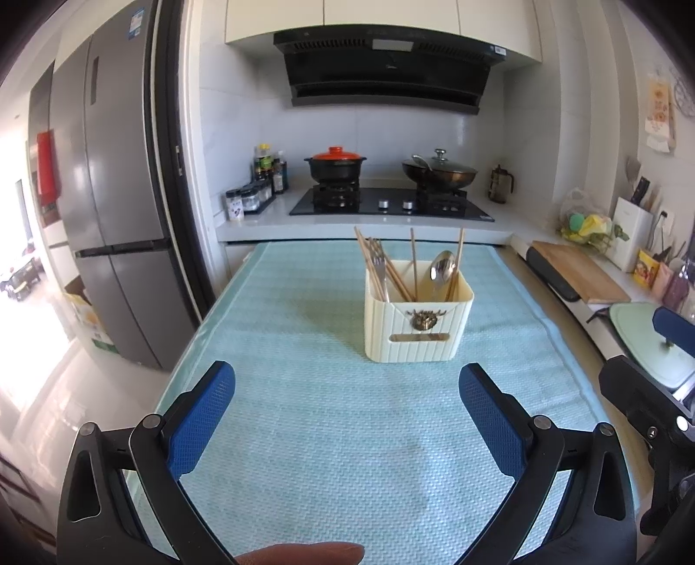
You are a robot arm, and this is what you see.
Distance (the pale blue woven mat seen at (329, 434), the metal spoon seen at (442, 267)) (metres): 0.327
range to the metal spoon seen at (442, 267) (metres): 0.450
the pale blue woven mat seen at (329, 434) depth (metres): 0.324
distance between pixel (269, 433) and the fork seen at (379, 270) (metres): 0.312
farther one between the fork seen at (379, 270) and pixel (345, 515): fork seen at (379, 270)
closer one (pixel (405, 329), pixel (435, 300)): pixel (405, 329)
